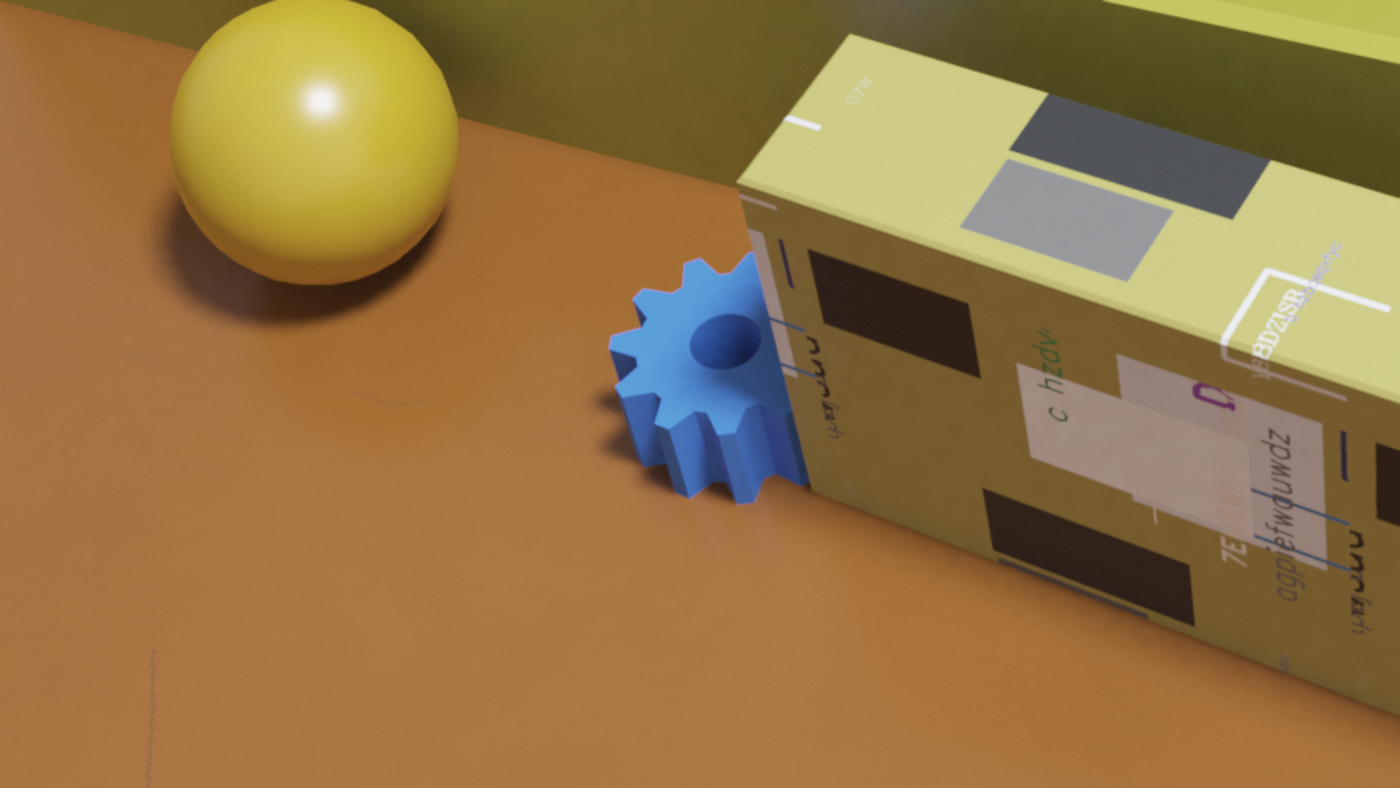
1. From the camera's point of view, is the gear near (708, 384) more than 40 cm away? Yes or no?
Yes
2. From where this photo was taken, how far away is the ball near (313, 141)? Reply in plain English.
56.4 cm from the camera.
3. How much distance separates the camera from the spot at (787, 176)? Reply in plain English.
Its depth is about 48.4 cm.
